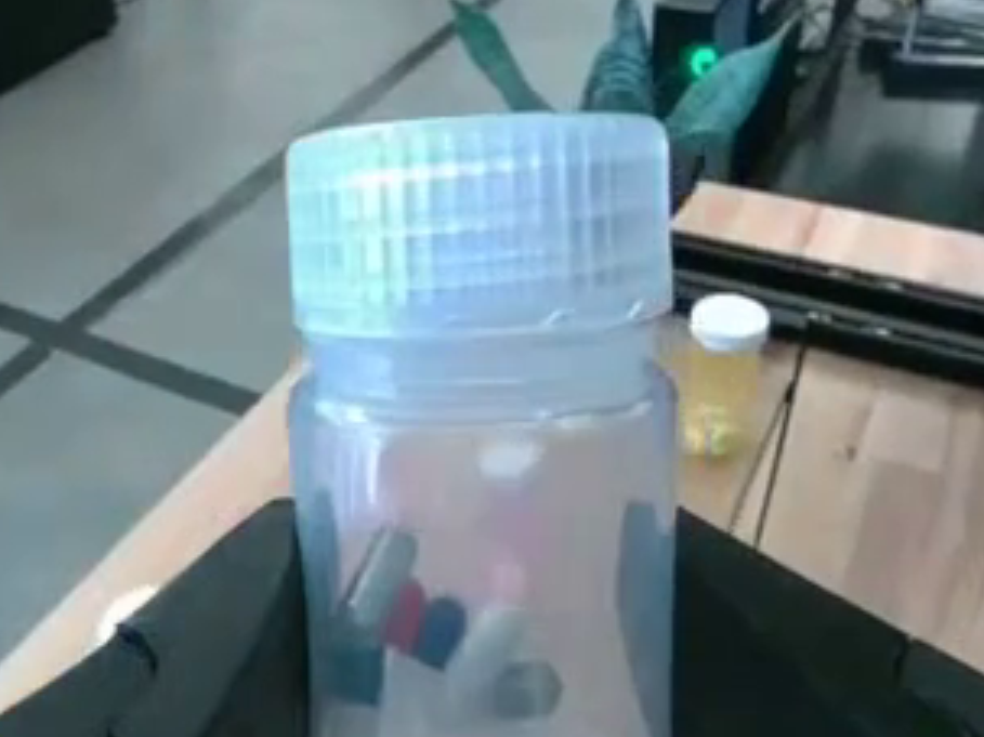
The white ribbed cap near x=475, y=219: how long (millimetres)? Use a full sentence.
The true length of the white ribbed cap near x=475, y=219, not its pixel size, is 34 millimetres.
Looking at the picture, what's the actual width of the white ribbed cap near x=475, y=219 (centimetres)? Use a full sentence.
Side to side, the width of the white ribbed cap near x=475, y=219 is about 1.7 centimetres.
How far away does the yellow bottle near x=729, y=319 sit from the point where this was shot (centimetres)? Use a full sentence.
Seen from the camera, the yellow bottle near x=729, y=319 lies at a depth of 38.2 centimetres.
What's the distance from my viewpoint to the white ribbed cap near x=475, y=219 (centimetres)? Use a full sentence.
In this image, the depth of the white ribbed cap near x=475, y=219 is roughly 8.6 centimetres.
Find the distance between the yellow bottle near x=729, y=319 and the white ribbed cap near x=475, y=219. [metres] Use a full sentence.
A string stretched from the yellow bottle near x=729, y=319 to the white ribbed cap near x=475, y=219 would measure 0.317 metres.
